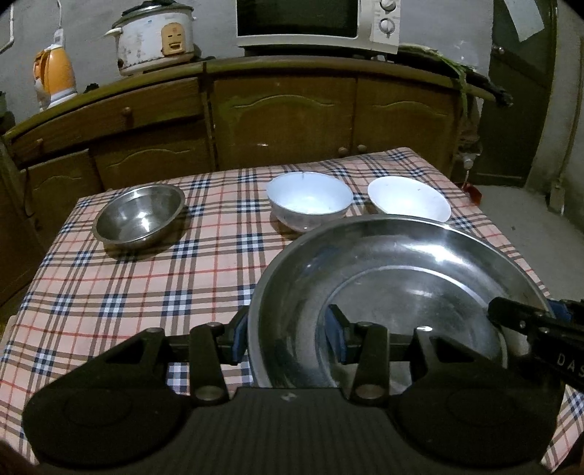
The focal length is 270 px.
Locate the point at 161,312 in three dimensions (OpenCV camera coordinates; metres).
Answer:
(-0.167, 0.082, 0.317)

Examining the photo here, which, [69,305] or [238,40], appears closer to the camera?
[69,305]

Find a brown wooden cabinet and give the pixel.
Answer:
[284, 117]

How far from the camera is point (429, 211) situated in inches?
17.80

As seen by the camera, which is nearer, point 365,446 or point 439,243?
point 365,446

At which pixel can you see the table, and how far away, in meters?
(109,293), 0.332 meters

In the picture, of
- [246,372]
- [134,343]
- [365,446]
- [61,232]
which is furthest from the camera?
[61,232]

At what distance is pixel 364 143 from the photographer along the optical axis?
0.729 metres

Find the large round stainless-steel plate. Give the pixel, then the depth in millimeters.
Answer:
[394, 293], 191 millimeters

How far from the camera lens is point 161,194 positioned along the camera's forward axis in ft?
1.482

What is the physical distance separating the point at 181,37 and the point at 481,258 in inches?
36.84

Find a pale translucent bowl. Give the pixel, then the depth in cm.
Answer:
(308, 199), 45.7 cm

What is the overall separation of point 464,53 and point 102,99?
141.2 centimetres

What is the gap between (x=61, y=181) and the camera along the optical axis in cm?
64.0

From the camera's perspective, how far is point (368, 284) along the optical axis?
0.637 feet

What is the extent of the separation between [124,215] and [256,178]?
11.10 inches

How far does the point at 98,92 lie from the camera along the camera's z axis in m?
0.511

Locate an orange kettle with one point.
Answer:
[54,76]

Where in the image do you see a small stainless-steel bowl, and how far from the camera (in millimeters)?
(138, 218), 449 millimeters

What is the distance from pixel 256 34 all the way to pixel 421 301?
29.20 inches

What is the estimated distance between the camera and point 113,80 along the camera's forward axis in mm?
836

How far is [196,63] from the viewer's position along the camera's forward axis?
542 mm

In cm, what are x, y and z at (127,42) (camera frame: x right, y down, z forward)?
(-50.0, -63.7, 53.6)
